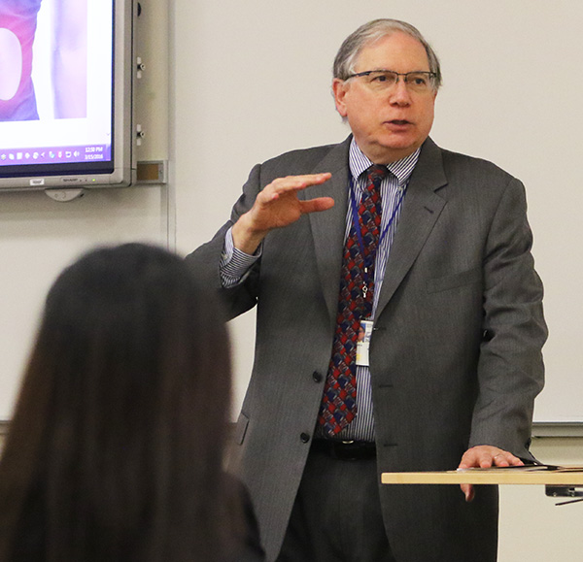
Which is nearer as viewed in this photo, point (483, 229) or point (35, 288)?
point (483, 229)

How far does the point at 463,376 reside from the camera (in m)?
4.50

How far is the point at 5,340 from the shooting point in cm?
767

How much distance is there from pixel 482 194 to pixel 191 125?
9.29 ft

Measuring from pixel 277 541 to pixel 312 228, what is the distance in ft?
2.62

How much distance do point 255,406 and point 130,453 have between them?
2864 mm

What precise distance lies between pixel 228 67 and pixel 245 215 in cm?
303

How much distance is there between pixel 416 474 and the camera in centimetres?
309

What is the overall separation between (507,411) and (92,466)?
2.46 m

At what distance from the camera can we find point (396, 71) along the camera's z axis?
4656 mm

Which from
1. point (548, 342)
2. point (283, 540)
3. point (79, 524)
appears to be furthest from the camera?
point (548, 342)

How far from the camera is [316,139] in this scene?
7.20m

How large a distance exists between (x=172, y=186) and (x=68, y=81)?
23.2 inches

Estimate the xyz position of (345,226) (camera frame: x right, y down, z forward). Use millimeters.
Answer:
(132, -133, 4664)

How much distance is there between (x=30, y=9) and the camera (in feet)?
24.7

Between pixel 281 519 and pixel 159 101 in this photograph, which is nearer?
pixel 281 519

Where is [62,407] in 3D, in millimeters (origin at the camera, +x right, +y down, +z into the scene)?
(-221, 122, 1835)

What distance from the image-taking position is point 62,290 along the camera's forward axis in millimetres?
1907

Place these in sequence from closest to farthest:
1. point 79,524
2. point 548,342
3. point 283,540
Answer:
point 79,524 → point 283,540 → point 548,342

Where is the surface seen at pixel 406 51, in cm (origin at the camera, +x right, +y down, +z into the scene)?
(28, -57, 469)

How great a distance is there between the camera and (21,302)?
7.65m

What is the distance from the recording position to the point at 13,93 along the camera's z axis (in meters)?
7.58

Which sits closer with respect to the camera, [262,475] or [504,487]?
[262,475]
